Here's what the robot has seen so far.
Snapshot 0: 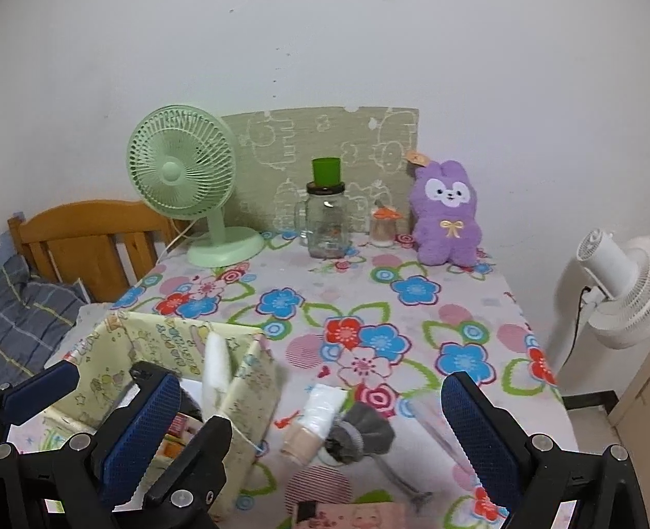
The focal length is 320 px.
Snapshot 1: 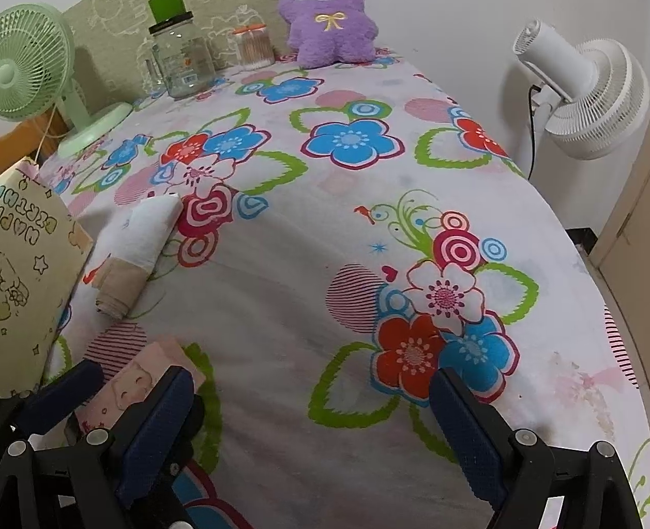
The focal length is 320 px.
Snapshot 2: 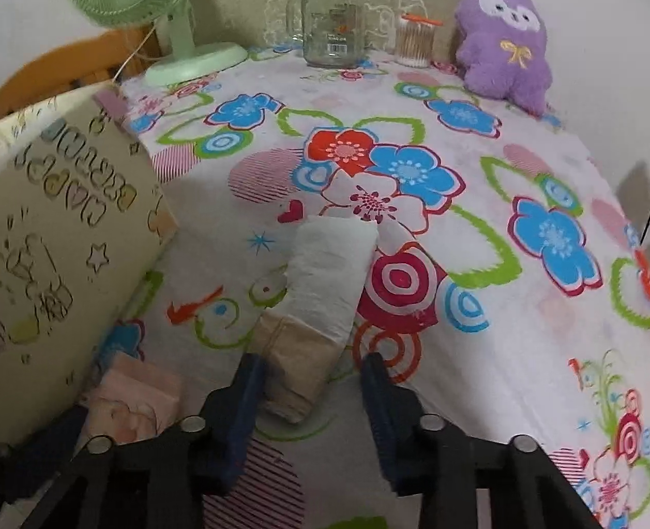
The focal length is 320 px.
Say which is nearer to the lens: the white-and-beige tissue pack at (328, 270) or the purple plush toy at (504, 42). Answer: the white-and-beige tissue pack
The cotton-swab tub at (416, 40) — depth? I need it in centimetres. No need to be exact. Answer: 35 cm
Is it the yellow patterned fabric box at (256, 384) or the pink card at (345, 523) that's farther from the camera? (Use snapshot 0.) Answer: the yellow patterned fabric box
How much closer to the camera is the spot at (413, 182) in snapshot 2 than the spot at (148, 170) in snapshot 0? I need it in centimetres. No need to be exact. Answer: 28 cm
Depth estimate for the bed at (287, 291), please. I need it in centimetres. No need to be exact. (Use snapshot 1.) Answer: 16 cm
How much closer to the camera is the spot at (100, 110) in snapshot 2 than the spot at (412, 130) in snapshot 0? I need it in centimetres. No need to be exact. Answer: 52 cm
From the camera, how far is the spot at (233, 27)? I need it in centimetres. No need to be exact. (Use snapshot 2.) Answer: 44 cm
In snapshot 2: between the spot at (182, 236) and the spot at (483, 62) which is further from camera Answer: the spot at (483, 62)
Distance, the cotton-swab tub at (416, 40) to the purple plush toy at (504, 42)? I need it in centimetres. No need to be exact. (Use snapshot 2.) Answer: 13 cm
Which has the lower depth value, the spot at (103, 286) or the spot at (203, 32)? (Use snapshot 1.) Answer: the spot at (103, 286)
